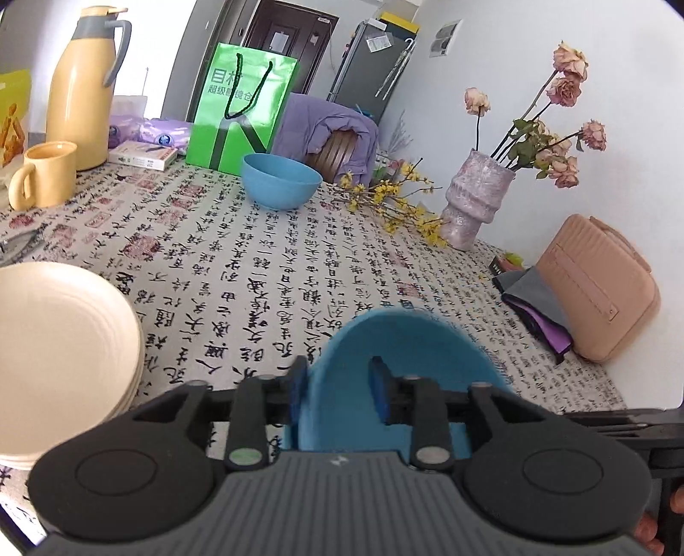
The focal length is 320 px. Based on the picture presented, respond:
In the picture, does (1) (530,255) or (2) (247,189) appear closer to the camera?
(2) (247,189)

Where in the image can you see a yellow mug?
[44, 175]

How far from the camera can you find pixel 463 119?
4.865 feet

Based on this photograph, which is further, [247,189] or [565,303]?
[565,303]

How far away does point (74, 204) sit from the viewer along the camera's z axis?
34.0cm

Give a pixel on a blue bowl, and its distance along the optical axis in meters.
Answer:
(406,342), 0.203 meters

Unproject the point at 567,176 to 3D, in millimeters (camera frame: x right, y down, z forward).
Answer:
(481, -231, 527)

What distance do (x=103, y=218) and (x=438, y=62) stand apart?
242.0 cm

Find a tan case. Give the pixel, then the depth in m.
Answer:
(599,286), 0.509 m

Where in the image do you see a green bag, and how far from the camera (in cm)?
[240, 107], 54.7 cm

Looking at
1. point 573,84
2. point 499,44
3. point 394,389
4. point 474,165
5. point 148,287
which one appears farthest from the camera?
point 499,44

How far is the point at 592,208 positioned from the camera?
2.225 ft

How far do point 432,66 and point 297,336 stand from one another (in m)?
2.497

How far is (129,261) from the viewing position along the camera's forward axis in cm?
30.8

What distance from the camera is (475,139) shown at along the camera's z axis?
1.362 m

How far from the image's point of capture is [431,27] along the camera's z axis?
2.118 meters

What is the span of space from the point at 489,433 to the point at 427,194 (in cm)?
177.5

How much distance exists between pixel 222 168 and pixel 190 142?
94mm

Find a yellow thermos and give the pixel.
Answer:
(81, 86)

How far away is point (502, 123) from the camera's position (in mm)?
1154

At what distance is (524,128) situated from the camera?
0.509m

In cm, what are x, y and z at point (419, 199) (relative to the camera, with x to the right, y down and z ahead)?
(45.0, -48.8, 175.7)
